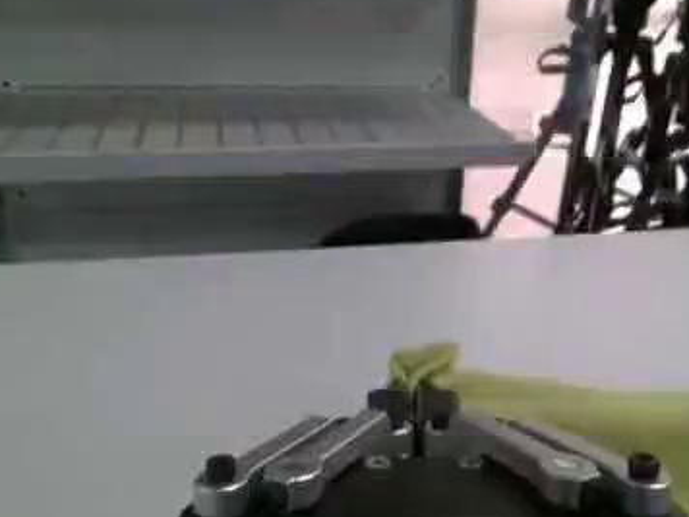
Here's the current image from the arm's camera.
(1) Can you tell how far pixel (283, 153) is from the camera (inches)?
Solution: 35.5 inches
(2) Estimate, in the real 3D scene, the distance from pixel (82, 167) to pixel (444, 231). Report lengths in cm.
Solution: 58.4 centimetres
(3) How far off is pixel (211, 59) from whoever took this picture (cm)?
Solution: 115.1 centimetres
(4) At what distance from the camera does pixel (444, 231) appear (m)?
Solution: 1.106 metres
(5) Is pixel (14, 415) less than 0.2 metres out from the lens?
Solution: no
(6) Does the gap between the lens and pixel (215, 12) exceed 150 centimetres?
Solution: no
